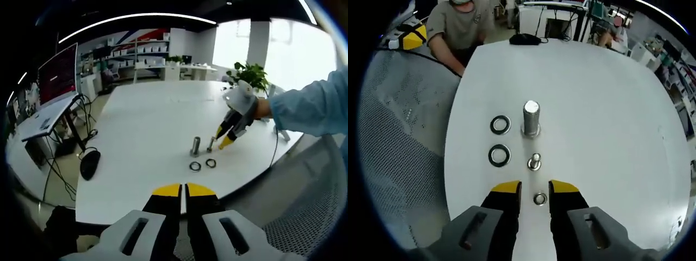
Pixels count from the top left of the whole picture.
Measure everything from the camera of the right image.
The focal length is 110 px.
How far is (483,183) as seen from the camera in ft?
0.489

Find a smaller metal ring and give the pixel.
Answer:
[540,198]

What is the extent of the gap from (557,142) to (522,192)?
9.2cm

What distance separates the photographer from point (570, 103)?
0.210 metres

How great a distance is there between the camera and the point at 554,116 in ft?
0.647

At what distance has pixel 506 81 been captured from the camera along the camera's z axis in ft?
0.769

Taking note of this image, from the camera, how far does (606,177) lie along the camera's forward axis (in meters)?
0.152

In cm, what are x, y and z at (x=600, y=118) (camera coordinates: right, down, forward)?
(13.8, -2.5, 19.9)

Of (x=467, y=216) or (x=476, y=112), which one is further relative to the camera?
(x=476, y=112)

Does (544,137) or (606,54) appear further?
(606,54)

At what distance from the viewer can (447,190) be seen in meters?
0.138

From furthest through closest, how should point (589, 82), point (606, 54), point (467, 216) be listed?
point (606, 54)
point (589, 82)
point (467, 216)

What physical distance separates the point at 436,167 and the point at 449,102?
15.5 centimetres

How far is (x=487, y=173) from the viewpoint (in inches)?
6.13

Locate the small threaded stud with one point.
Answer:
(535, 161)

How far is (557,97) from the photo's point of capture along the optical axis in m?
0.216

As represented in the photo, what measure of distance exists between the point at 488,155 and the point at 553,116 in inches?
4.89

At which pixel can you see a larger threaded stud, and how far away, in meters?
(532, 116), 0.129 meters

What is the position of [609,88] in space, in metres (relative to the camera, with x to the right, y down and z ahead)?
(0.210, -0.113, 0.239)

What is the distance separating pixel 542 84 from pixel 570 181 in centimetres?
19.1
